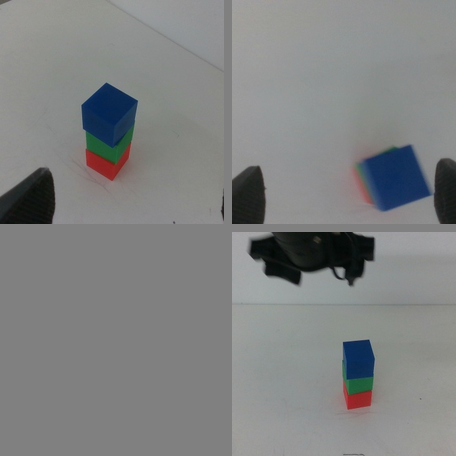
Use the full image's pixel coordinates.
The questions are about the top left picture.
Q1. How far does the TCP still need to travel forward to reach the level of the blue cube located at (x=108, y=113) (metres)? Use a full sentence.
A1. Along the gripper's pointing direction, the blue cube located at (x=108, y=113) lies ahead of the fingertips by 0.217 m.

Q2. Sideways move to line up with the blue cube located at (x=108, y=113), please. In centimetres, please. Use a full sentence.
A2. Seen from the wrist camera, the blue cube located at (x=108, y=113) is offset from the fingertips by 2.8 cm left.

